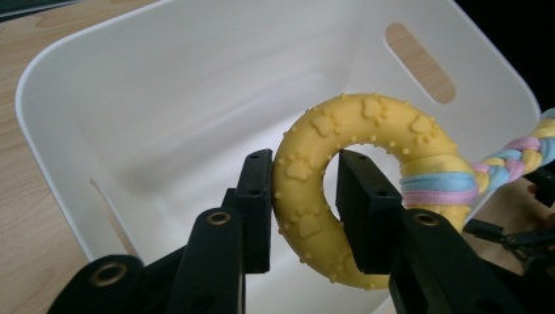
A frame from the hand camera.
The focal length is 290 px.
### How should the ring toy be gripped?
Firmly, by one side of the ring

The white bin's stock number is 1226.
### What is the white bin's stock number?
The white bin's stock number is 1226.

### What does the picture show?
A black gripper is at a yellow ring toy with paw prints and a braided pastel rope, above a white bin on a wooden surface.

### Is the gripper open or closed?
Partly open

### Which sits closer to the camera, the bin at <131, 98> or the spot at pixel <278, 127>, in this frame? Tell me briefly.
The bin at <131, 98>, by the look of it.

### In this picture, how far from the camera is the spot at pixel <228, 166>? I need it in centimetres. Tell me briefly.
27.4 cm or so.

